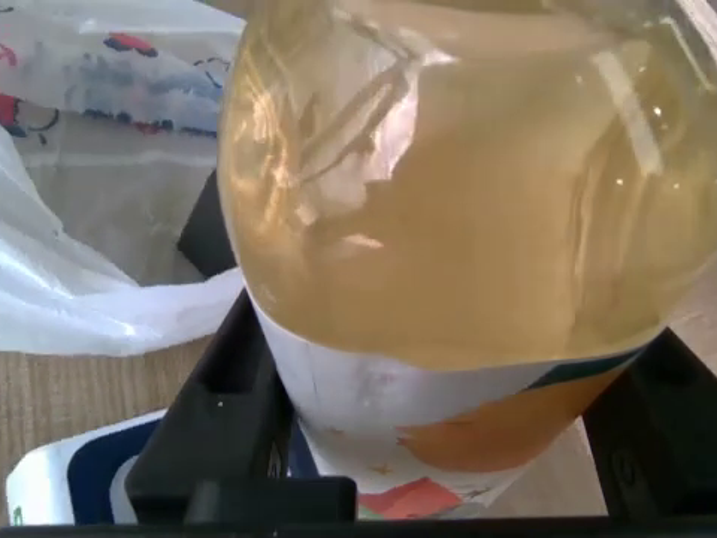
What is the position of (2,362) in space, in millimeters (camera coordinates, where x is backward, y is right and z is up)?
(-222, -159, -42)

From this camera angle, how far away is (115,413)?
0.240 m

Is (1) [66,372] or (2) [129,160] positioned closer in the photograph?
(1) [66,372]

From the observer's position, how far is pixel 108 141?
0.324 meters

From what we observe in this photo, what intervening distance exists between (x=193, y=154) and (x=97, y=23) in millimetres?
95

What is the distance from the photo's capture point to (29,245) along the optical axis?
19.6 centimetres

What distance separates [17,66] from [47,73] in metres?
0.015

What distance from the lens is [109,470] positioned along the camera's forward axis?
179 mm

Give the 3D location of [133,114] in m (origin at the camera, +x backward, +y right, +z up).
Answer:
(-0.337, -0.153, 0.106)

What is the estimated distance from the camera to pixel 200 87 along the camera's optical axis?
1.167 ft

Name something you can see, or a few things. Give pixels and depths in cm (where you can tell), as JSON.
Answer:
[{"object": "jar", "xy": [481, 195]}, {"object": "scanner", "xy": [70, 467], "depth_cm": 17.6}, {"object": "bag", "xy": [41, 209]}]

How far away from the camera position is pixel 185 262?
1.036 ft

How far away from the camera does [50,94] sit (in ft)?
0.998

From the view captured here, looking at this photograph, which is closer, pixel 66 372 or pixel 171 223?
pixel 66 372

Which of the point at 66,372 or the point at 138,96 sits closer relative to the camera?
the point at 66,372

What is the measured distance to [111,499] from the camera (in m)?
0.174

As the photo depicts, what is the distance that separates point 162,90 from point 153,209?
8.9cm

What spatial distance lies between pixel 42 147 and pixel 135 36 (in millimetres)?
89
